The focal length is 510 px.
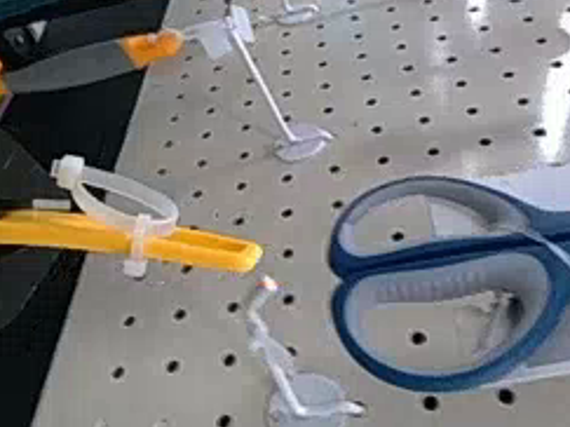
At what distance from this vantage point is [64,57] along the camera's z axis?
288 mm

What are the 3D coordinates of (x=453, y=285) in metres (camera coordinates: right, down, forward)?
(0.048, 0.020, 0.145)

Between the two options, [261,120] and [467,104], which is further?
[261,120]

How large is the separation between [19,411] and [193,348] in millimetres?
98

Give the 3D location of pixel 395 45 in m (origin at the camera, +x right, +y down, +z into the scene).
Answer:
(0.082, -0.125, 0.384)

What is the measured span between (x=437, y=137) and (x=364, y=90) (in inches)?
2.84

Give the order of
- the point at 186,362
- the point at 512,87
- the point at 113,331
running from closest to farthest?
the point at 186,362 < the point at 113,331 < the point at 512,87

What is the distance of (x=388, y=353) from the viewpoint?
0.225 metres

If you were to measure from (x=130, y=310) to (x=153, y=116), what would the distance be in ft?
0.600

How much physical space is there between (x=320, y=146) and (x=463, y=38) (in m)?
0.141

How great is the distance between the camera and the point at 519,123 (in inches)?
11.81

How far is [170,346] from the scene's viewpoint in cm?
25.5

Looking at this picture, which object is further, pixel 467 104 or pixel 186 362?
pixel 467 104

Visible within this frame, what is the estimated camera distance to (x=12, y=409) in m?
0.258

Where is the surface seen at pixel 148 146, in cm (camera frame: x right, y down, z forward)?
(-10.1, -5.0, 37.6)

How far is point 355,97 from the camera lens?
35.4 centimetres

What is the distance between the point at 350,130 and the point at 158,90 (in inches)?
7.25

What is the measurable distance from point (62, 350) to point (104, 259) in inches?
2.39

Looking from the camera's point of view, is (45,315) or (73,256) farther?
(73,256)

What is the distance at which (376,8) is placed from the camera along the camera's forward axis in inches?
16.83

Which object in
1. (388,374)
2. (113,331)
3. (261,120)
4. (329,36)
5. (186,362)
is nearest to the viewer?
(388,374)

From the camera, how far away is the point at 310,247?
0.904 ft

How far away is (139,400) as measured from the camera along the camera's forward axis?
23.9cm
